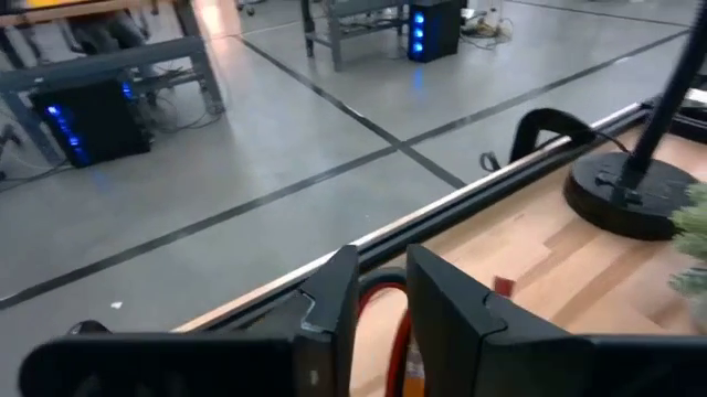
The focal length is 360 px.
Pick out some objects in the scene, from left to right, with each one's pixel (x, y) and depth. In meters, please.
gray metal workbench: [22, 78], 1.982 m
black computer tower: [97, 119], 2.111 m
black computer tower: [434, 29], 3.135 m
black lamp base: [636, 205], 0.356 m

